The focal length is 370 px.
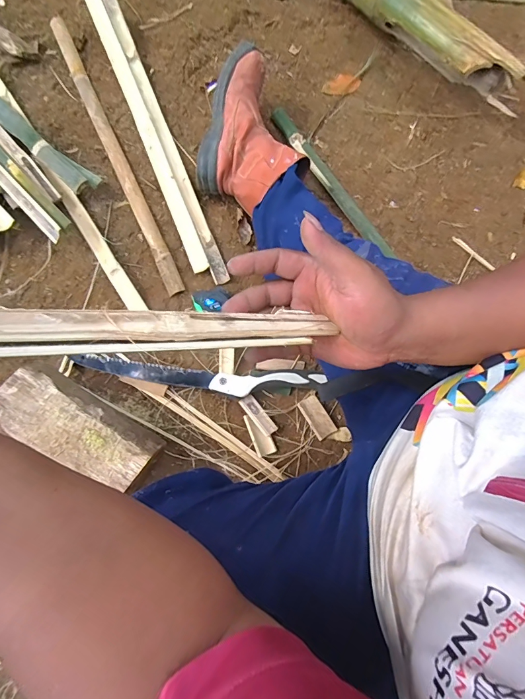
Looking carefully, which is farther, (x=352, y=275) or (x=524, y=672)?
(x=352, y=275)

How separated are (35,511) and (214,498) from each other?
17.8cm

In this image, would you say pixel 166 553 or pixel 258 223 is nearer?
pixel 166 553

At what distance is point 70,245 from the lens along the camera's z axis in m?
0.800

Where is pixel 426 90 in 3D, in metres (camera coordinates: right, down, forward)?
(0.409, -0.645, 0.918)

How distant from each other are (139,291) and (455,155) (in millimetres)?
794

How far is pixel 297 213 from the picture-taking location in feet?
2.153

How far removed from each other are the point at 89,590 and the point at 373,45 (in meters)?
1.230

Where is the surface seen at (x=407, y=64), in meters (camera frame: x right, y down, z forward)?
(0.369, -0.724, 0.936)

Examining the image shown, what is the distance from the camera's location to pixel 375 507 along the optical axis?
0.996ft

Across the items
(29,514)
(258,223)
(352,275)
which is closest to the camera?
(29,514)

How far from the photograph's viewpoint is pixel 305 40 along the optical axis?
3.105 feet

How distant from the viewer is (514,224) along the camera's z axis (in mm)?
835

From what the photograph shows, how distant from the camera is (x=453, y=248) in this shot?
0.808m

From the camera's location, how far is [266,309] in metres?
0.331

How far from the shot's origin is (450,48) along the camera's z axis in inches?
30.99

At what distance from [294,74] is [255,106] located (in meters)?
0.253

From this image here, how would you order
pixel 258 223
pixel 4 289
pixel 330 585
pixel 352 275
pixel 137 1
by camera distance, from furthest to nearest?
pixel 137 1 > pixel 4 289 > pixel 258 223 > pixel 330 585 > pixel 352 275

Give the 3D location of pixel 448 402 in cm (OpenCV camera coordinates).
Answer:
(14.0, 3.9, 27.7)

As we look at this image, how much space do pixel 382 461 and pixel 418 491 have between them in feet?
0.249

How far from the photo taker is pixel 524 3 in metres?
0.981

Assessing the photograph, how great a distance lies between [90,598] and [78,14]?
4.459 ft
